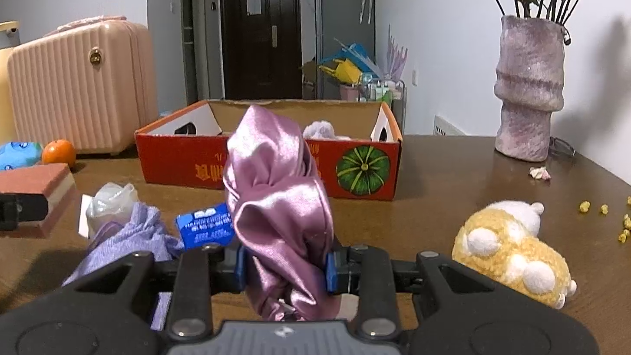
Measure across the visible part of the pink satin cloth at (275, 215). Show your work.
Real span ≈ 3.3 cm
Endpoints: (234, 225), (329, 204)
Span in pixels = √((329 - 234)² + (225 - 204)²) = 97 px
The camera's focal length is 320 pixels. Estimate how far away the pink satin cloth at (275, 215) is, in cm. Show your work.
Depth = focal length · real span / span in pixels = 320 · 3.3 / 97 = 10.9 cm
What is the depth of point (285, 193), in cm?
11.0
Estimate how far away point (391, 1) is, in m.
2.14
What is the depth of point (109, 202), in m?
0.25
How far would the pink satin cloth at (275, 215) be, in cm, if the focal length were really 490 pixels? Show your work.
Depth = focal length · real span / span in pixels = 490 · 3.3 / 97 = 16.7 cm
